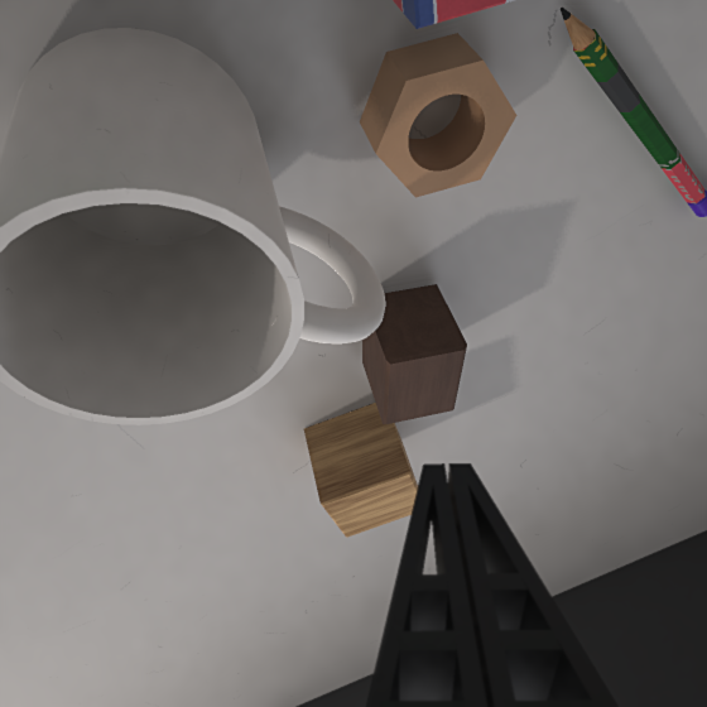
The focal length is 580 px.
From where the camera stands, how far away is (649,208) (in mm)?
248

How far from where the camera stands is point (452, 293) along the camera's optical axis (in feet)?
0.843

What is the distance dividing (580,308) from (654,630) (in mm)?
486

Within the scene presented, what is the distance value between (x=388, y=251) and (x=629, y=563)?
574 mm

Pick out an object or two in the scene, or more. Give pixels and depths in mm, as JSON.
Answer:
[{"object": "block", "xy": [414, 356], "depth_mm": 222}, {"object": "nut", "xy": [415, 89], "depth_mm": 162}, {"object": "mug", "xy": [152, 272], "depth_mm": 189}, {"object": "pencil", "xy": [634, 110], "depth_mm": 200}]

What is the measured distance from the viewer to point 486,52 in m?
0.181

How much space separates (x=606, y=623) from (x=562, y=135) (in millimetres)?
592

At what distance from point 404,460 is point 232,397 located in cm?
14.3

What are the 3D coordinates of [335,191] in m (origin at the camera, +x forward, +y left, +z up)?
(0.204, 0.006, 0.057)

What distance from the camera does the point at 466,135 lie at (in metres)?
0.187

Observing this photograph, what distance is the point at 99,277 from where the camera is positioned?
177 millimetres

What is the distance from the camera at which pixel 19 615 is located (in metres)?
0.385

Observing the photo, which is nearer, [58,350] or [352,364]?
[58,350]

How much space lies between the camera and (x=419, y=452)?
1.159 feet

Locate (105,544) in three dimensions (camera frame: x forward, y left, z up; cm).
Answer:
(34.4, 14.6, -11.3)

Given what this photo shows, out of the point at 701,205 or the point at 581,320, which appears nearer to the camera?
the point at 701,205

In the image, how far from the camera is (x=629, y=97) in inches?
7.72

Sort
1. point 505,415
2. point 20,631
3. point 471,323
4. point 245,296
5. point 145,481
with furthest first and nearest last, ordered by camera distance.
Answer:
point 20,631
point 505,415
point 145,481
point 471,323
point 245,296
